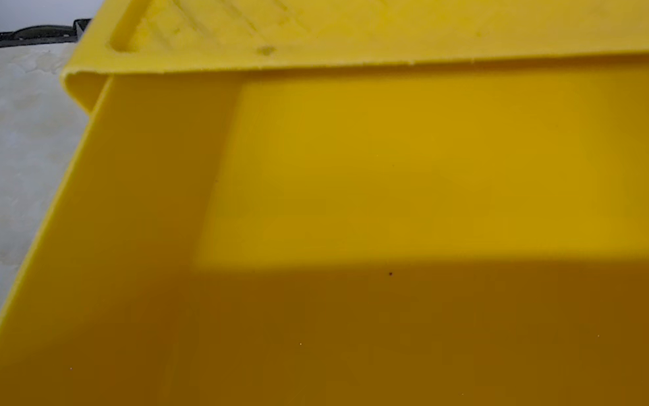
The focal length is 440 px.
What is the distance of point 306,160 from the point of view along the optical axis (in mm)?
183

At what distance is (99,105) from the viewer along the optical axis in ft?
0.47

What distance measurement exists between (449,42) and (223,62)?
0.181 ft

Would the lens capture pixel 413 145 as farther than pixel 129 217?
Yes

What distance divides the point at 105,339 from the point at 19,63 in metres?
0.55

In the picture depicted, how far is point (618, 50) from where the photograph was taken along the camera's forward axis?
0.09 metres

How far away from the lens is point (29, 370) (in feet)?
0.39

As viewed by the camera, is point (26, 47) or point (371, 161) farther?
point (26, 47)

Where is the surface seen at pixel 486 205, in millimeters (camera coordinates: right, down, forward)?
(59, 1, 151)

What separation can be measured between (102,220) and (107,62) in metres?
0.04

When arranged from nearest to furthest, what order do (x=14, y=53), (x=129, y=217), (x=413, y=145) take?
(x=129, y=217), (x=413, y=145), (x=14, y=53)

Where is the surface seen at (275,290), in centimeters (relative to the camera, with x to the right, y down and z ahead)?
(-1.5, 2.9, 16.0)

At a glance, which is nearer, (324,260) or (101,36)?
(101,36)

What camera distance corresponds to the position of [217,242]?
17.6 cm

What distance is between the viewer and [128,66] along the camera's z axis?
12.9 centimetres

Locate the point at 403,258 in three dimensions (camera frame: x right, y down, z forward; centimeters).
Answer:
(2.8, 1.8, 15.1)

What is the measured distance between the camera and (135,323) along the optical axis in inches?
5.86

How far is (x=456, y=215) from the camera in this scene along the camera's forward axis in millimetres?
153

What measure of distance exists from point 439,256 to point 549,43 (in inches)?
2.96

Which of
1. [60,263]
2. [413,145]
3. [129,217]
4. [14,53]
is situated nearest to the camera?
[60,263]

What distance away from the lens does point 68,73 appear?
0.14 m

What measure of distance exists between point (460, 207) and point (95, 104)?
0.12m
